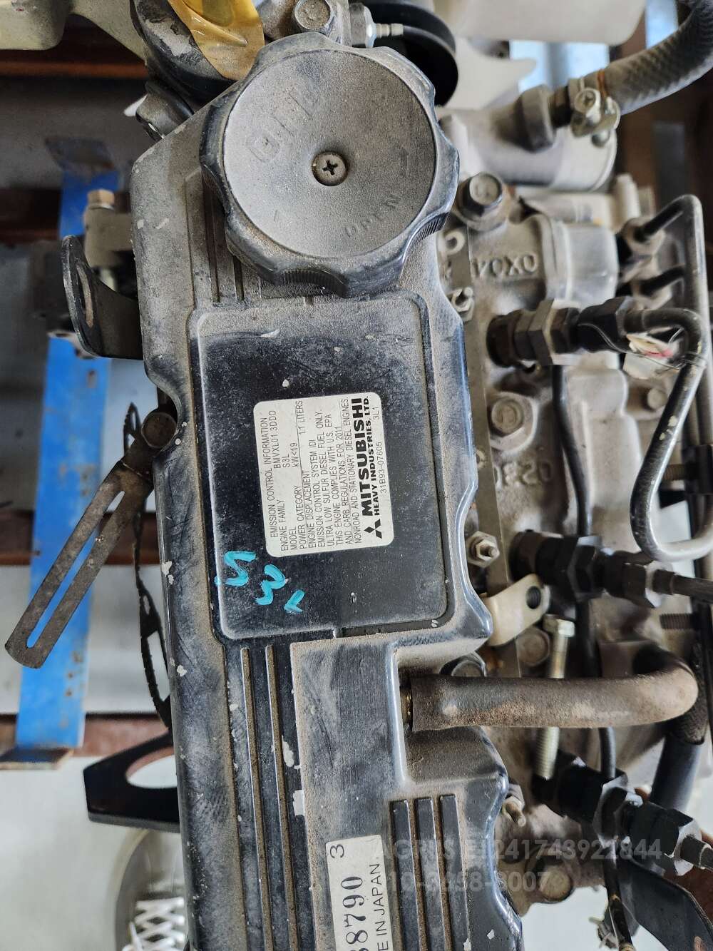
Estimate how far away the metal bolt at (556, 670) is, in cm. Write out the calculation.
Edge pixels: (559, 617), (549, 779)
True size: about 6.1 cm
Size in pixels = sqrt((559 - 549)^2 + (779 - 617)^2) = 162 px
Focal length: about 630 px
Depth = focal length * true size / size in pixels = 630 * 6.1 / 162 = 23.7 cm
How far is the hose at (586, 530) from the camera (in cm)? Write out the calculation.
Edge pixels: (563, 368), (604, 777)
True size: about 16.3 cm
Size in pixels = sqrt((604 - 563)^2 + (777 - 368)^2) = 411 px
Depth = focal length * true size / size in pixels = 630 * 16.3 / 411 = 25.0 cm
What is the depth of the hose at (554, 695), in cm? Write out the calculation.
Edge pixels: (411, 710), (698, 689)
True size: about 10.2 cm
Size in pixels = sqrt((698 - 411)^2 + (710 - 689)^2) = 288 px
Depth = focal length * true size / size in pixels = 630 * 10.2 / 288 = 22.3 cm
